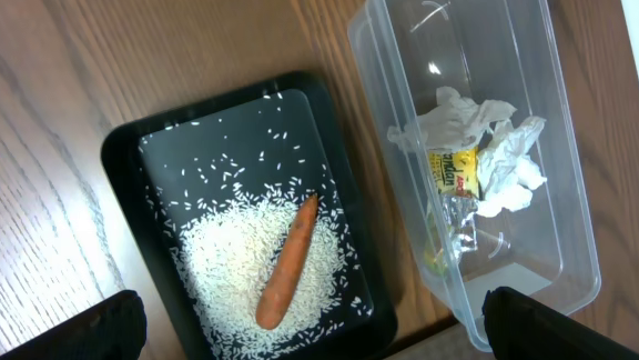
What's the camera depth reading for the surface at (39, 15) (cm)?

28.4 cm.

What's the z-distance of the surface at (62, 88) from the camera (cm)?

29.4 cm.

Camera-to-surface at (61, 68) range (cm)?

29.2 cm.

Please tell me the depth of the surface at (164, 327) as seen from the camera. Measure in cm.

33.7 cm.

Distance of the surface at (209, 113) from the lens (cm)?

32.1 cm.

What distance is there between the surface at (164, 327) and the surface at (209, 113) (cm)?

20.5 cm.

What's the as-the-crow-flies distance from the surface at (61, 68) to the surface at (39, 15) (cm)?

4.3 cm.

